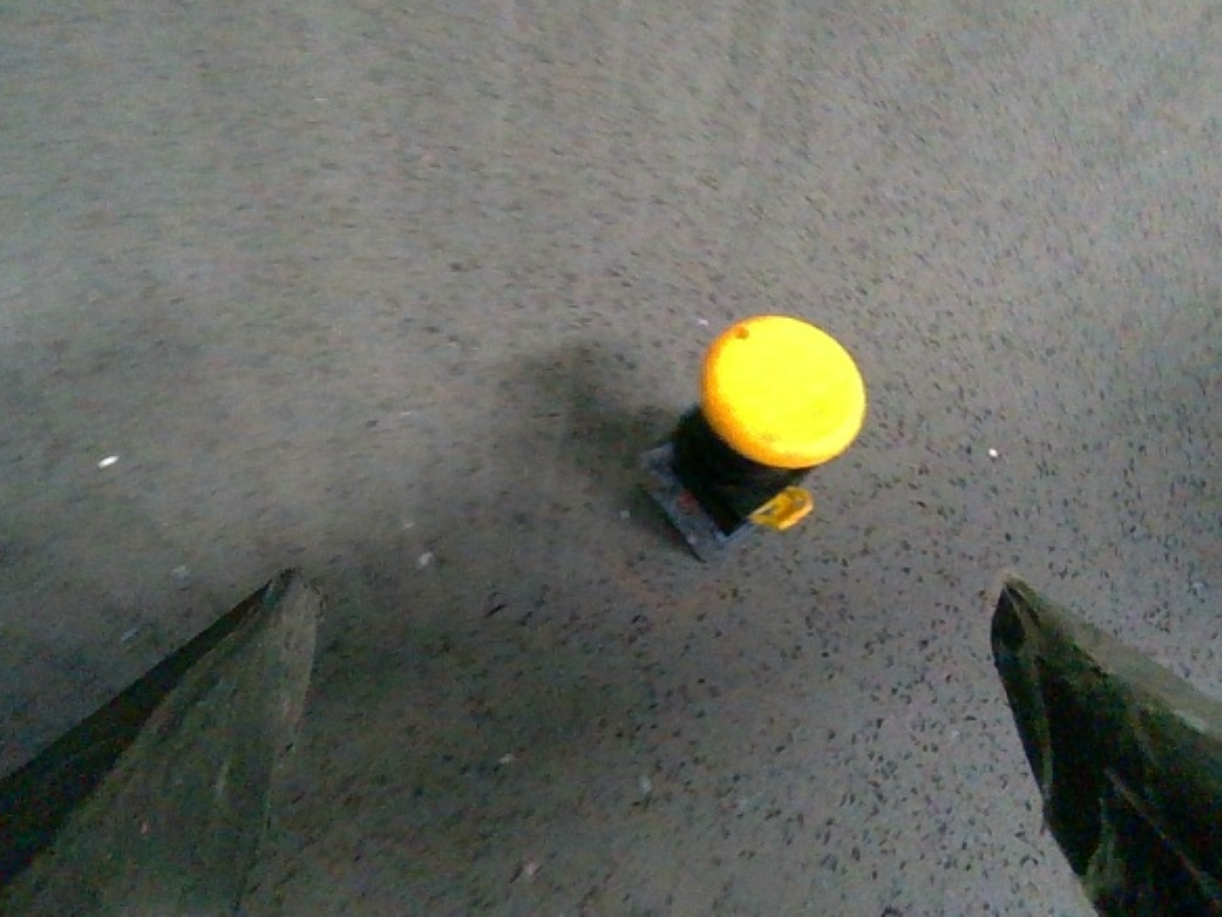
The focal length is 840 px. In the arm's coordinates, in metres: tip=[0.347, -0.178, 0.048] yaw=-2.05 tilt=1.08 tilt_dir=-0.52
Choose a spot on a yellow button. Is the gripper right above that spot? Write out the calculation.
Yellow button: pixel (783, 388)
Going straight down, the gripper lands at: (557, 770)
Offset right in the picture ≈ 0.040 m
Offset up in the picture ≈ 0.065 m
Picture right, in the arm's axes = (cos(yaw), sin(yaw)) = (cos(-2.05), sin(-2.05)) = (-0.461, -0.887)
Picture up, in the arm's axes = (-sin(yaw), cos(yaw)) = (0.887, -0.461)
Move = offset right × picture right + offset up × picture up = 0.040 × (-0.461, -0.887) + 0.065 × (0.887, -0.461) = (0.039, -0.065) m
Goal = tip + move = (0.347, -0.178) + (0.039, -0.065) = (0.386, -0.243) m
Distance to move = √(0.039² + (-0.065)²) = 0.076 m
Lined up (within 0.02 m)? 0.076 ≥ 0.02, so no
